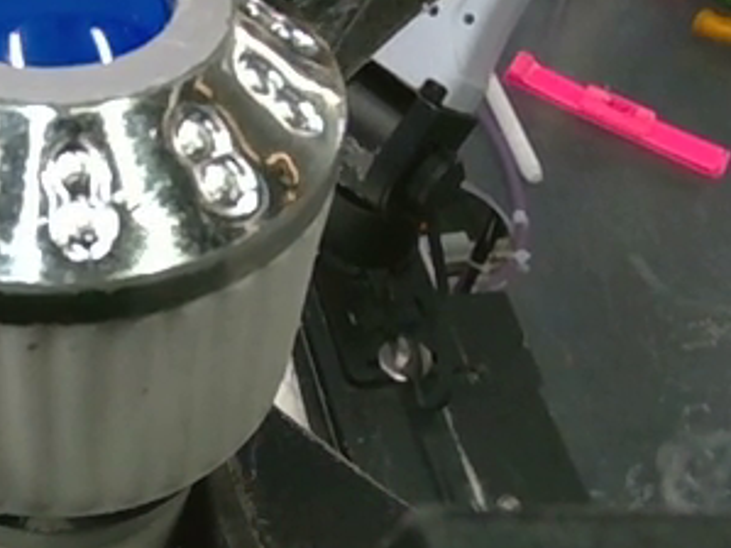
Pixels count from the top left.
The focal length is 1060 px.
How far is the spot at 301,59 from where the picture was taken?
0.068 m
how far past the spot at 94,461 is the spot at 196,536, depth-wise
0.026 m
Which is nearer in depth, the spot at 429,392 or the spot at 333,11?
the spot at 333,11
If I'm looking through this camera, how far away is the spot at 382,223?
0.604 m
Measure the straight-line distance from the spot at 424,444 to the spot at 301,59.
0.546 m
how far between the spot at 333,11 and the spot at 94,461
0.143 m
